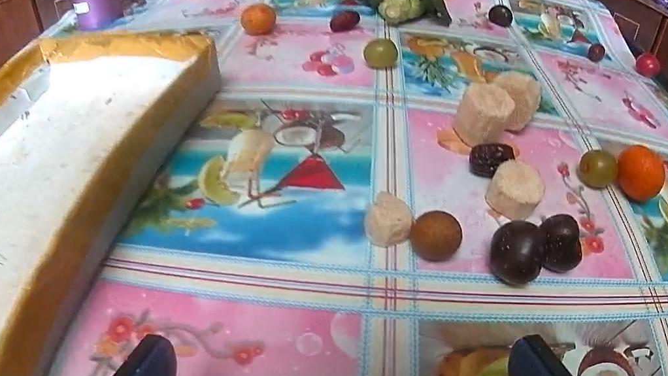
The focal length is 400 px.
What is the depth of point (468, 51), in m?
0.33
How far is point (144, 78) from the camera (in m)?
0.27
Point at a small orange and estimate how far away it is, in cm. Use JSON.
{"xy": [258, 18], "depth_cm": 32.3}
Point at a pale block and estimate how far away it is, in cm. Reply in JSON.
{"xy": [387, 220], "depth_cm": 17.2}
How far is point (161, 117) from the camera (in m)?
0.19
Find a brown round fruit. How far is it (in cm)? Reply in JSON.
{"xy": [436, 234], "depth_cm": 16.5}
